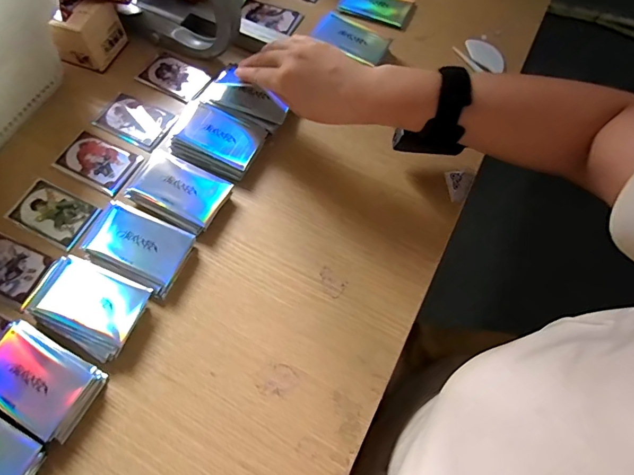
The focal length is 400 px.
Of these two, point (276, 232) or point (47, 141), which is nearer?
point (276, 232)

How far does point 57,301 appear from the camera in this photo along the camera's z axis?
14.02 inches

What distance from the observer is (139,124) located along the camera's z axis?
479 millimetres

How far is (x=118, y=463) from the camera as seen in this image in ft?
1.09

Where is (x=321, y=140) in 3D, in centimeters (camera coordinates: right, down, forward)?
(0.4, -11.6, 47.8)

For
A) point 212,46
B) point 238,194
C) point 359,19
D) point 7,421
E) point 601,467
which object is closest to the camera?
point 601,467

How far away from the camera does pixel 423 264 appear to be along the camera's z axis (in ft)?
1.37

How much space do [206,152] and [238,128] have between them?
0.05m

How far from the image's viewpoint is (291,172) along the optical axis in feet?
1.50

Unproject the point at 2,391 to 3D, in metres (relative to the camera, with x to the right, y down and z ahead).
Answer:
(-0.273, 0.134, 0.325)

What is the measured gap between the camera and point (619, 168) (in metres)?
0.32

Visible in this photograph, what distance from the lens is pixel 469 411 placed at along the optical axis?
0.27 m

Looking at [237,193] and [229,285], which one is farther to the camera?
[237,193]

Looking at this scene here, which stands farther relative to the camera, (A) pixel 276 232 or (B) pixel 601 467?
(A) pixel 276 232

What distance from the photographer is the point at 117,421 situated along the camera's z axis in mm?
345

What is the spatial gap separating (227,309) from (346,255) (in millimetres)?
134

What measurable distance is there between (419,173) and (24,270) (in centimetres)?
44.4

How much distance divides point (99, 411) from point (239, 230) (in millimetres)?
216

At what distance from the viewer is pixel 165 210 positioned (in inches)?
16.29

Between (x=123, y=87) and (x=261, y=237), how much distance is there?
0.29 meters

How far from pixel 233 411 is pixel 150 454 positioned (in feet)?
0.26

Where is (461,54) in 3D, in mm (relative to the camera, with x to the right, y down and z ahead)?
(189, -242, 543)

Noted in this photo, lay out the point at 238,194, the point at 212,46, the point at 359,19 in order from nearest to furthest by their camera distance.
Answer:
the point at 238,194
the point at 212,46
the point at 359,19
